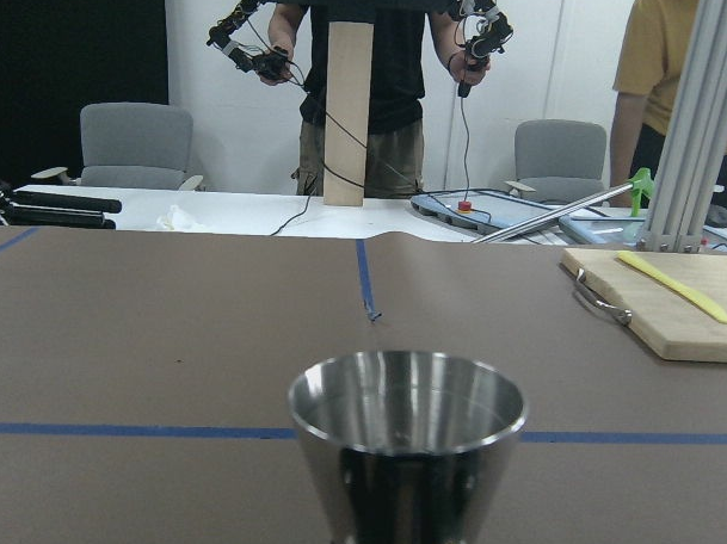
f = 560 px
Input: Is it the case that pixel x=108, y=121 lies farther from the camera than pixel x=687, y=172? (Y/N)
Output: Y
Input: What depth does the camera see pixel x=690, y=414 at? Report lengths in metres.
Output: Depth: 0.374 m.
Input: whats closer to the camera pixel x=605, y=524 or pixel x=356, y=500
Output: Pixel x=356, y=500, by the look of it.
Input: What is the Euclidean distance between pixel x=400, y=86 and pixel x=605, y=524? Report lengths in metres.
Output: Looks like 1.430 m.
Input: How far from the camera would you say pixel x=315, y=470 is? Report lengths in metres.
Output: Roughly 0.211 m.
